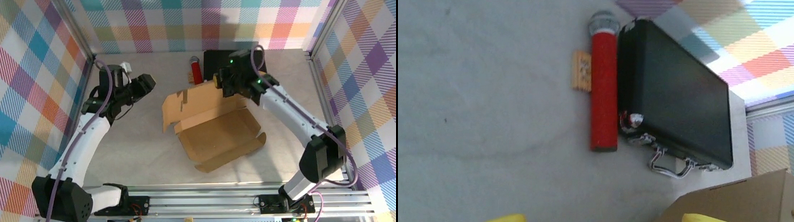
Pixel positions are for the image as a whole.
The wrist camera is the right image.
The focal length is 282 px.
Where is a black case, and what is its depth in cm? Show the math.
Position in the image: (678, 93)
Endpoints: (670, 36), (678, 178)
Span in pixels = √((678 − 670)² + (178 − 36)²) = 142 px
Real span ≈ 26.4 cm
Distance from the camera = focal length × real span / span in pixels = 282 × 26.4 / 142 = 52.4 cm
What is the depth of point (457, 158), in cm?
29.7
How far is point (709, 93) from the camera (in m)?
0.567
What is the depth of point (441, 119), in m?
0.295
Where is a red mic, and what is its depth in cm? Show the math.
Position in the image: (603, 86)
Endpoints: (591, 81), (617, 81)
Span in pixels = 617 − 591 = 26 px
Real span ≈ 4.0 cm
Distance from the camera = focal length × real span / span in pixels = 282 × 4.0 / 26 = 43.4 cm
